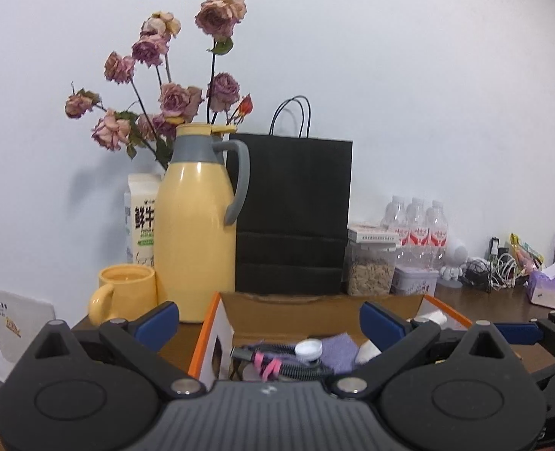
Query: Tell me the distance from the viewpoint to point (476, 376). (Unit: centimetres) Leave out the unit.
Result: 5.2
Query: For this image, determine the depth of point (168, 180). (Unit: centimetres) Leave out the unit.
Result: 41.0
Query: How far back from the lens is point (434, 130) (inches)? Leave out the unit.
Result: 26.4
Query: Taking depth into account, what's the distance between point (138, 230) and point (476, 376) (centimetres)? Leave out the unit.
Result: 52.0
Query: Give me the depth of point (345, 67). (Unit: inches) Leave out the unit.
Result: 25.0
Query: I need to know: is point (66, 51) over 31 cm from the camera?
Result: Yes.
